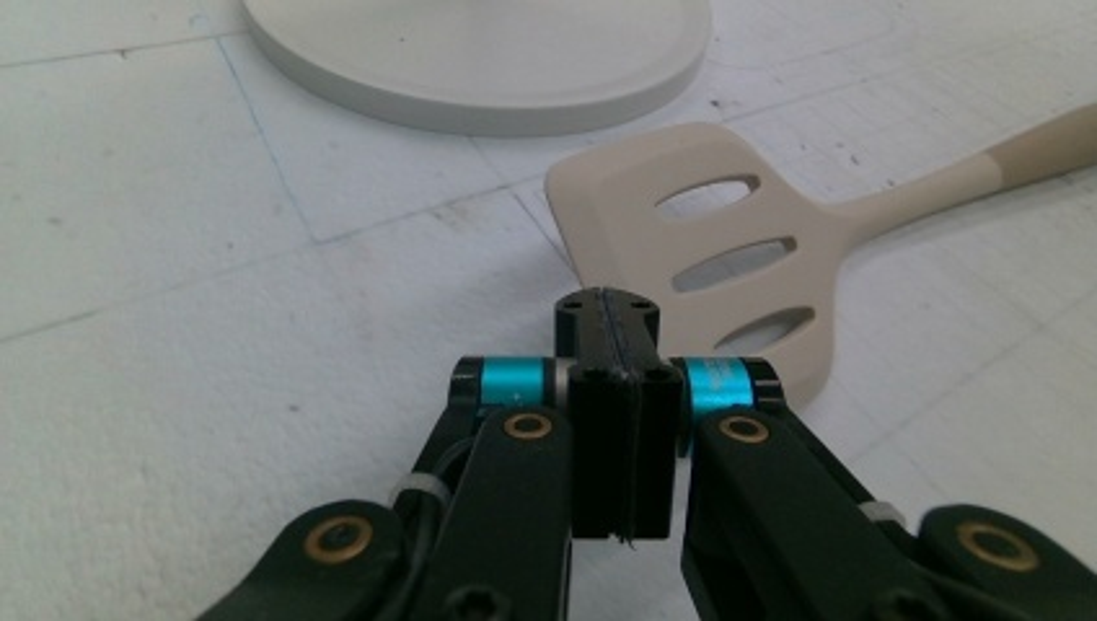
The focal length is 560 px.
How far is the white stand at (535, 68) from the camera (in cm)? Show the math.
True size ≈ 16.7 cm
Edge pixels: (280, 68), (697, 68)
Size in the image = 697 - 280 = 417 px
Depth = focal length · true size / size in the image = 560 · 16.7 / 417 = 22.4 cm
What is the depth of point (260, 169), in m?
0.183
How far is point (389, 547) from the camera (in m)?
0.055
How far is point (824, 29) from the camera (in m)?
0.290
